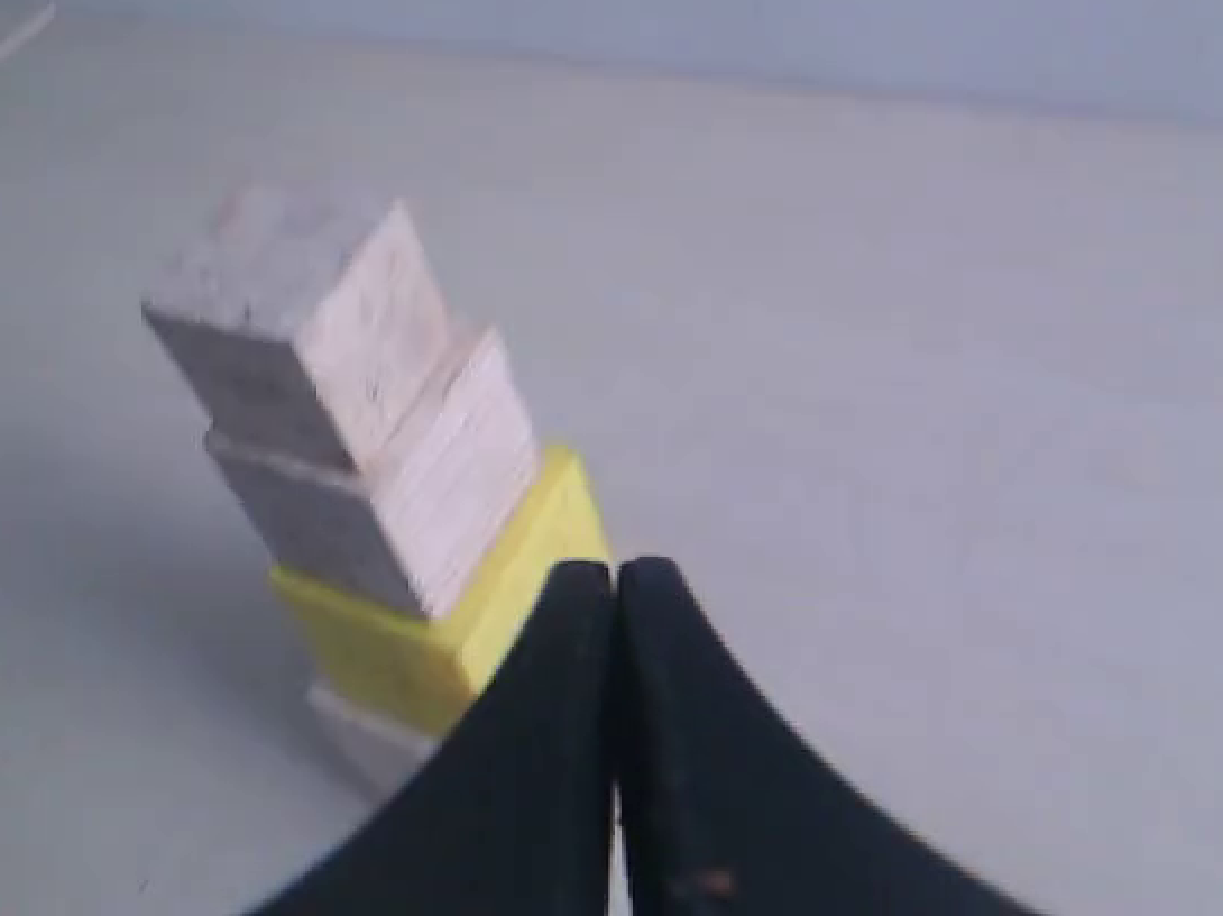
(1) vertically in the picture, does the yellow cube at 416,670 go down or up to reach the top cube at 301,319?
A) down B) up
Solution: B)
(2) Which way does the small cube at 396,533 have to go in the picture to reach the top cube at 301,319? Up or down?
A) up B) down
Solution: A)
(3) The top cube at 301,319 narrower than 40 mm?
A) No B) Yes
Solution: A)
